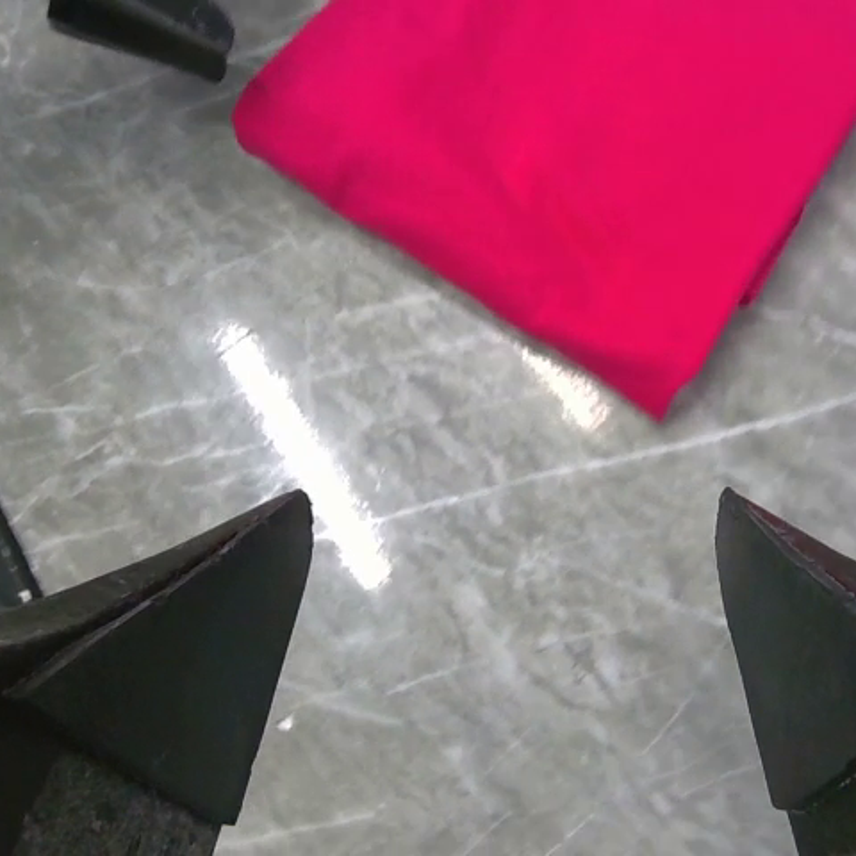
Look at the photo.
- the red cloth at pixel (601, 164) left-right relation to gripper: Right.
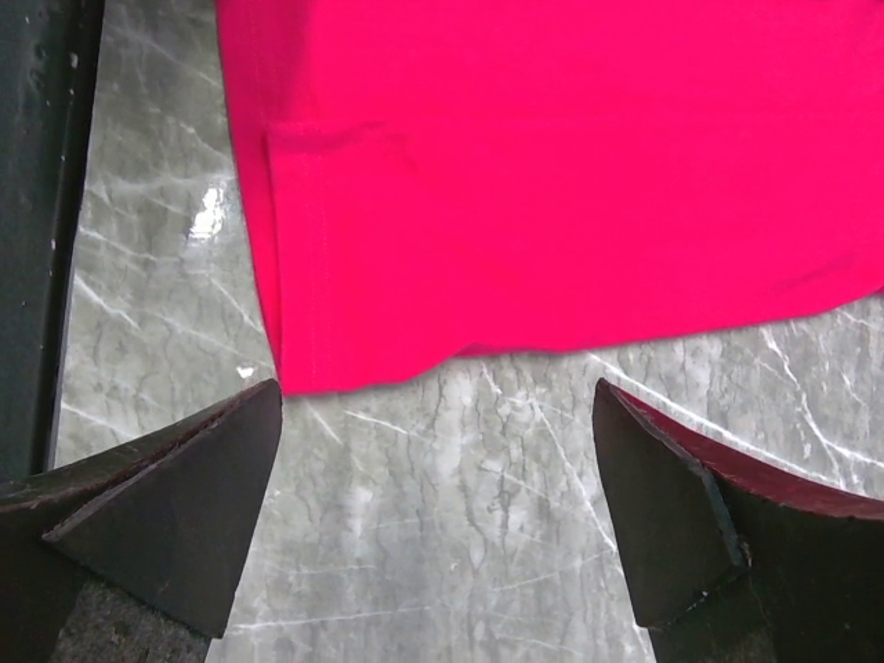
- the red fabric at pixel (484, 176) left-right relation to gripper: Right.
